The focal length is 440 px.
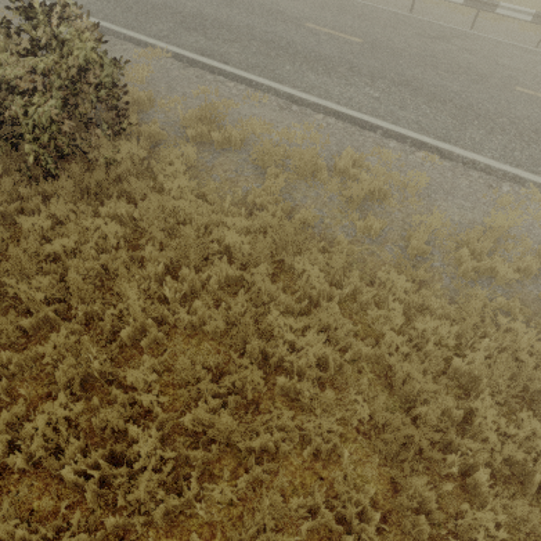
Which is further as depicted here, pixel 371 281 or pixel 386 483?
pixel 371 281

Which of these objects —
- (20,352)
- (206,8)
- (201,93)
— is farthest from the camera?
(206,8)

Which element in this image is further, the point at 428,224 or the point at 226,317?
the point at 428,224

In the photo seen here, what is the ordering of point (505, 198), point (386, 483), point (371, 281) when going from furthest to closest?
point (505, 198), point (371, 281), point (386, 483)

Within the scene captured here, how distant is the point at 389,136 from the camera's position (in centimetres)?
984

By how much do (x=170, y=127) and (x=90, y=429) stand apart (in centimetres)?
649

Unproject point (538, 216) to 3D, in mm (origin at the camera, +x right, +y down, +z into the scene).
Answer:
(4764, -908, 8311)

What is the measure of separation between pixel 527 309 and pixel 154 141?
7.17 metres

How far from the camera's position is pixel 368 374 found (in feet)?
19.2

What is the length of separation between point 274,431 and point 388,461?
1.38 meters

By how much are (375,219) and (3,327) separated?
567 cm

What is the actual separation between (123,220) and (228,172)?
225 centimetres

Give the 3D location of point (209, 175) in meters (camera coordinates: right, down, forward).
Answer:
(-1.16, -1.73, 8.41)

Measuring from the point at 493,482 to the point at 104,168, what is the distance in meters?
7.11

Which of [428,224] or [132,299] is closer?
[132,299]

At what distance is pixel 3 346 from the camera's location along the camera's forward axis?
550 cm

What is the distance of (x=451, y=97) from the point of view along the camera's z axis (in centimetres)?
1098

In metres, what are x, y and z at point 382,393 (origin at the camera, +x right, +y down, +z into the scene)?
(1.37, 1.54, 5.42)

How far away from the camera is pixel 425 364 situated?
18.1ft

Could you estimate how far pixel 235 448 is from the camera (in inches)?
194

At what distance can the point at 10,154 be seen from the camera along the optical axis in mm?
8182

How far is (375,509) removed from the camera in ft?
15.2

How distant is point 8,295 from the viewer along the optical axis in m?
5.51
